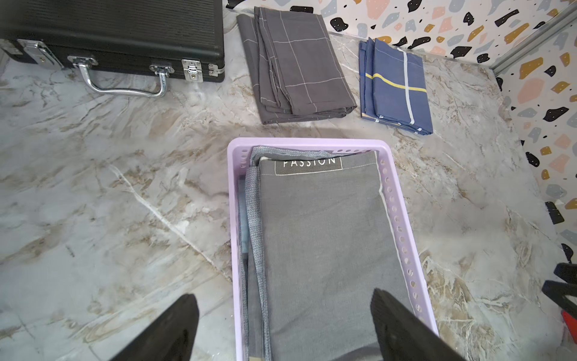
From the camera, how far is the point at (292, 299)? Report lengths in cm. 26 centimetres
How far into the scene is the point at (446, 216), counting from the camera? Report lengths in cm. 42 centimetres
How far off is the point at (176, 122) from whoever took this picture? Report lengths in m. 0.34 metres
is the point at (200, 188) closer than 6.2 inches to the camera no
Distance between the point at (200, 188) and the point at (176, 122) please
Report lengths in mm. 115 millimetres
